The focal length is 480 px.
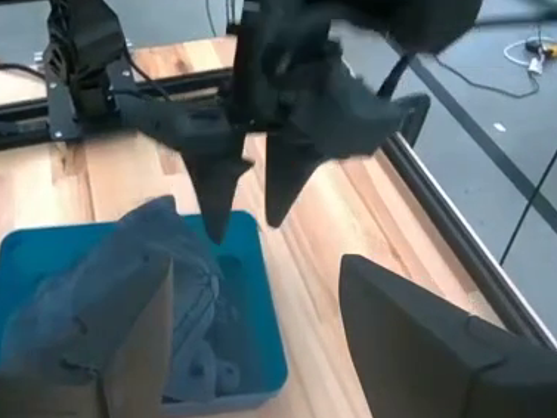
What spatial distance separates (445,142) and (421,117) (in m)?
1.39

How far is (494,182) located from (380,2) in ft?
5.99

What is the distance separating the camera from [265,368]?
430 mm

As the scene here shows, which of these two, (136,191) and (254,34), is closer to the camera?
(254,34)

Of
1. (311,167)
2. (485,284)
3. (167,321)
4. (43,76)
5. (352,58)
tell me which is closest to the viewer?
(167,321)

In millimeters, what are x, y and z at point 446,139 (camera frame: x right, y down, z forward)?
(673, -283, 2034)

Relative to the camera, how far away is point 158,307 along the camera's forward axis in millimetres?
81

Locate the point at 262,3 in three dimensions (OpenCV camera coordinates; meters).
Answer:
(-0.009, -0.113, 0.261)

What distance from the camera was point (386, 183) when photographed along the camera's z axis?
2.097 ft

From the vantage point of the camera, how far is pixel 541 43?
254.5 cm

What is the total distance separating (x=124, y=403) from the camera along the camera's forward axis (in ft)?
0.21

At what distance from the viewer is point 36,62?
70.1cm

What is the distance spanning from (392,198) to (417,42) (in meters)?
0.39

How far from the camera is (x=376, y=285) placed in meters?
0.09

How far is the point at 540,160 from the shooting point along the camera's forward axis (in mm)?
2009

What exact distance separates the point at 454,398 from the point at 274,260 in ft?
1.57

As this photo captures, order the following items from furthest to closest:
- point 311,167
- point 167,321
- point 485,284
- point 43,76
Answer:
point 43,76 > point 485,284 > point 311,167 > point 167,321

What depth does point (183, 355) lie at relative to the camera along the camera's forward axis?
14.46 inches

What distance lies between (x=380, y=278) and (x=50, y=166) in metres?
0.59

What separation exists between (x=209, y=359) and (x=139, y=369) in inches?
12.92

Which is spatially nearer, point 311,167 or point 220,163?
point 220,163

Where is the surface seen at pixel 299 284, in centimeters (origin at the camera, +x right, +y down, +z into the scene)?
(2.0, 8.1, 53.0)

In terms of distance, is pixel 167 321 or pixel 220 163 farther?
pixel 220 163
